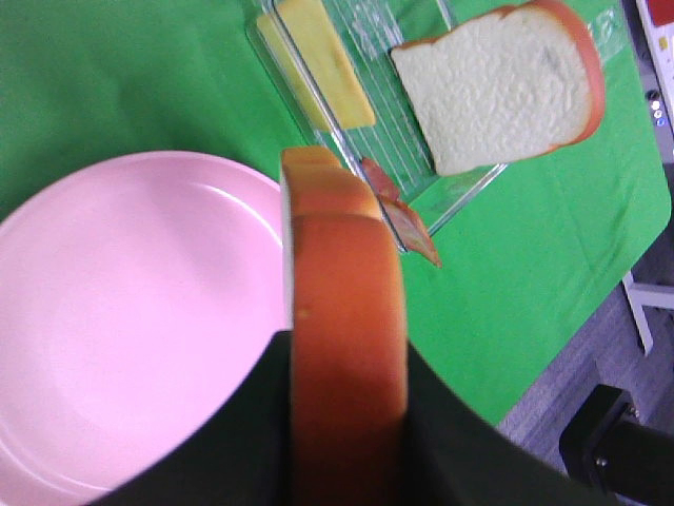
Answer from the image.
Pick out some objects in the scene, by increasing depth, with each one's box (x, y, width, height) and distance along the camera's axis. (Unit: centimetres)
1. yellow cheese slice: [257, 0, 119, 131], 27.7 cm
2. pink plate: [0, 152, 286, 354], 29.1 cm
3. reddish-brown meat slice: [361, 157, 81, 111], 31.4 cm

